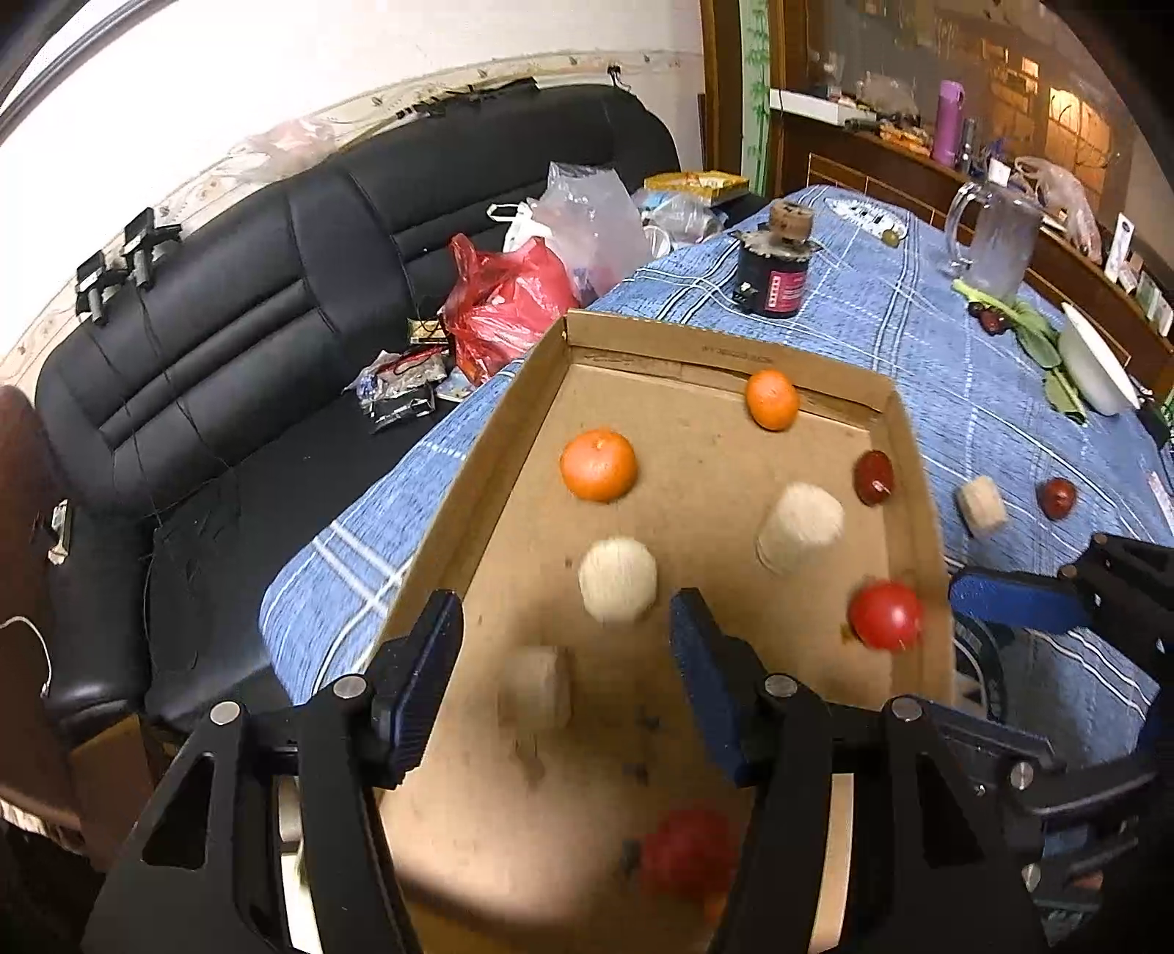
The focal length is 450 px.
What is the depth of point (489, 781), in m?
0.137
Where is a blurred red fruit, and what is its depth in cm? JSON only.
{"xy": [687, 852], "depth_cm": 9.7}
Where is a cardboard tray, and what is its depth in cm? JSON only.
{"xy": [907, 470], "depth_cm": 18.2}
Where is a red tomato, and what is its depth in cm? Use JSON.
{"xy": [885, 615], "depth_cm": 14.0}
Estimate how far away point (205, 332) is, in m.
0.667
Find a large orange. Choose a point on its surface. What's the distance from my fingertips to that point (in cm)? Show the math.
Where the fingertips would meet: pixel (564, 598), depth ≈ 13.1 cm
Large orange: pixel (599, 464), depth ≈ 19.4 cm
Ahead = object depth − fingertip depth = 19.4 − 13.1 = 6.3 cm
Right of the fingertips ≈ 1.5 cm
Down from the fingertips ≈ -4.1 cm
Total distance = √(ahead² + right² + down²) = √(6.3² + 1.5² + (-4.1)²) = 7.7 cm
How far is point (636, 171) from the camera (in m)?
1.006
